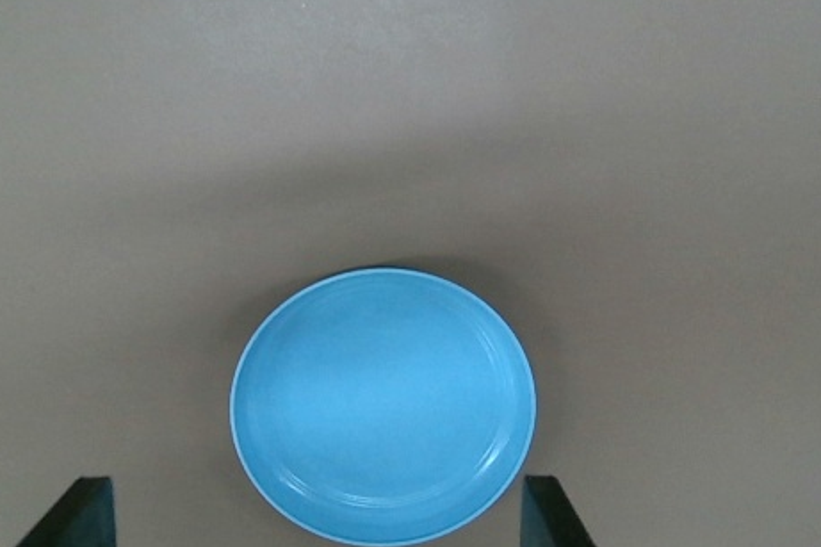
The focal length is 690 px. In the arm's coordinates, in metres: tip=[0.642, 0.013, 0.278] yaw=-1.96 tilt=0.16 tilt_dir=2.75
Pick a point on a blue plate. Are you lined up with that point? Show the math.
Blue plate: pixel (383, 392)
Where the gripper would land: (346, 214)
Error right in the image: about 0.022 m
Error up in the image: about -0.123 m
Image right, in the arm's axes = (cos(yaw), sin(yaw)) = (cos(-1.96), sin(-1.96)) = (-0.379, -0.925)
Image up, in the arm's axes = (-sin(yaw), cos(yaw)) = (0.925, -0.379)
Move = error right * image right + error up * image up = 0.022 * (-0.379, -0.925) + (-0.123) * (0.925, -0.379) = (-0.122, 0.026) m
Goal = tip + move = (0.642, 0.013) + (-0.122, 0.026) = (0.520, 0.039) m
Distance to move = sqrt((-0.122)^2 + 0.026^2) = 0.125 m
Lined up (within 0.02 m)? 0.125 >= 0.02, so no
